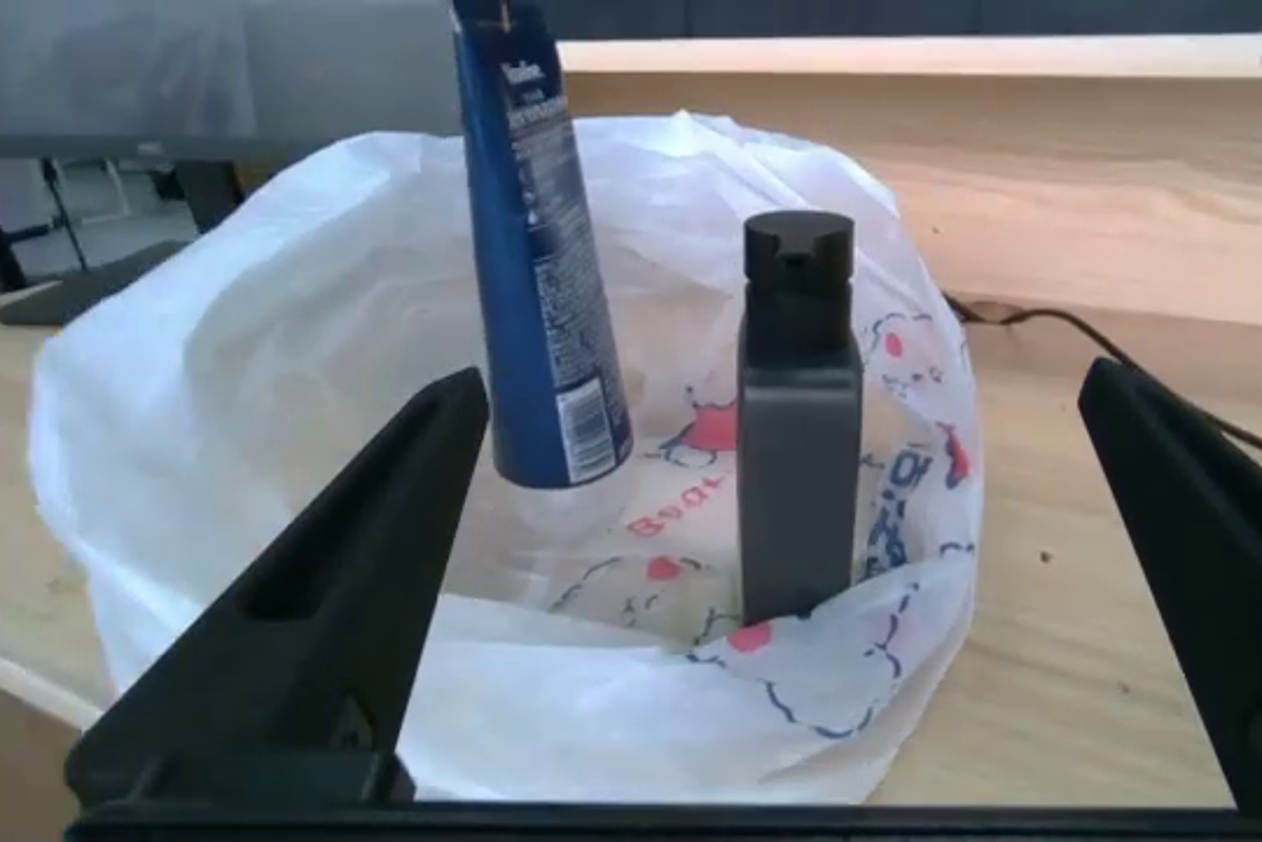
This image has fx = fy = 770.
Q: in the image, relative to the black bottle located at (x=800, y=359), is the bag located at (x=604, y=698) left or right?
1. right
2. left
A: 2.
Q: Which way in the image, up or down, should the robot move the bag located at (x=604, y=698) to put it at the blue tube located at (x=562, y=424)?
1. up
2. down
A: 1.
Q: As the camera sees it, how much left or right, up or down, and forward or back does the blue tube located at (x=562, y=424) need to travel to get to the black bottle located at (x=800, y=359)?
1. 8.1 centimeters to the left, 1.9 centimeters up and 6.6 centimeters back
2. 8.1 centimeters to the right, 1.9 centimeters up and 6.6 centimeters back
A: 2.
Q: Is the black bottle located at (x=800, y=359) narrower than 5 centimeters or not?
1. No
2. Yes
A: 2.
